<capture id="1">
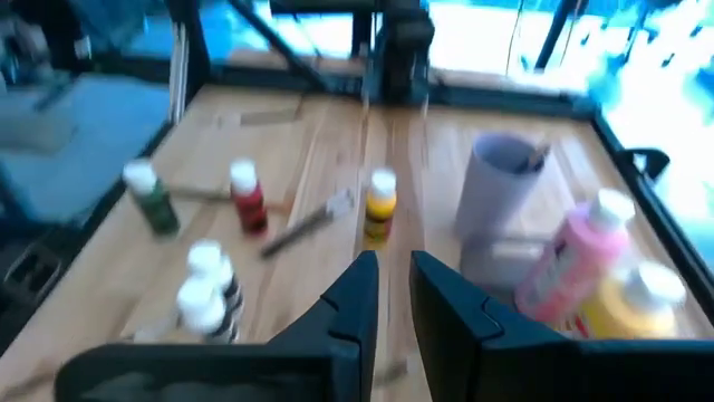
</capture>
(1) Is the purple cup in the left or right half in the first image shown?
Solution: right
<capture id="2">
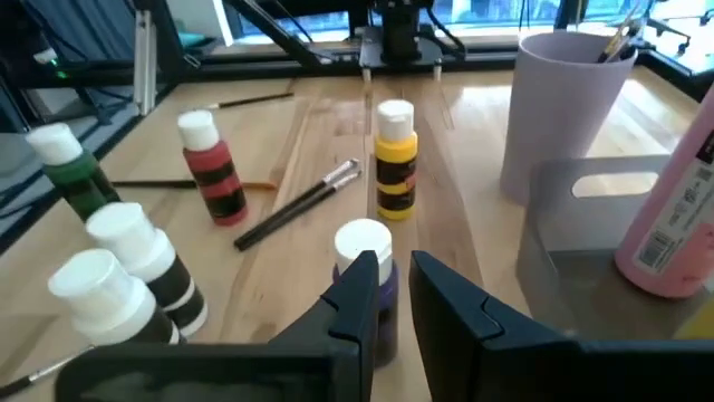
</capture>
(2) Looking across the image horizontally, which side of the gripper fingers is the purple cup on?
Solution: right
